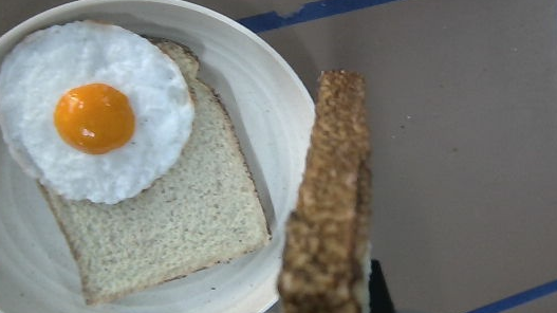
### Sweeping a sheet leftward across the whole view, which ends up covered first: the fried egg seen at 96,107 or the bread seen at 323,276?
The bread

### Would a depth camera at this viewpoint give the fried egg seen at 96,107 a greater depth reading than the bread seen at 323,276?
Yes

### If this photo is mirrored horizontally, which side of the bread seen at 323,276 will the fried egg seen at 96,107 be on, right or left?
Right

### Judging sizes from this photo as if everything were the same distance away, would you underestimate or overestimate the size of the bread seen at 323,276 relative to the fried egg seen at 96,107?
Overestimate

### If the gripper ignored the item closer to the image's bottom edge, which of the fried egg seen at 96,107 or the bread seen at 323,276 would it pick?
The fried egg

